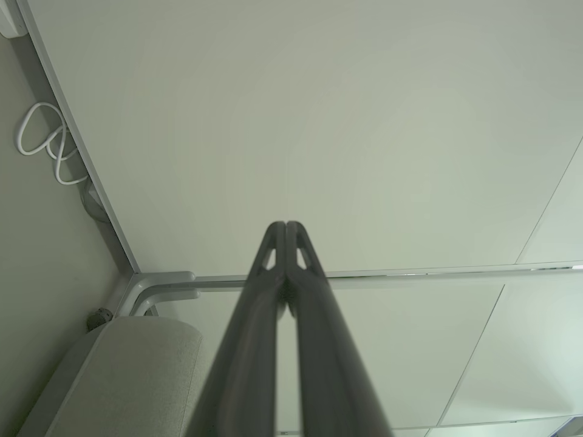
- the seat at 129,376 camera range: 57.0 cm
- the spot at pixel 451,33 observed depth: 54.8 cm
- greater camera distance (the spot at pixel 548,274, the spot at pixel 266,93): the spot at pixel 548,274
- farther of the spot at pixel 492,404 and the spot at pixel 433,275: the spot at pixel 492,404
- less depth (the spot at pixel 419,201 vs the spot at pixel 238,19): the spot at pixel 238,19
- estimated 3D distance, the seat at 129,376 to the spot at pixel 266,93: 62.2 cm
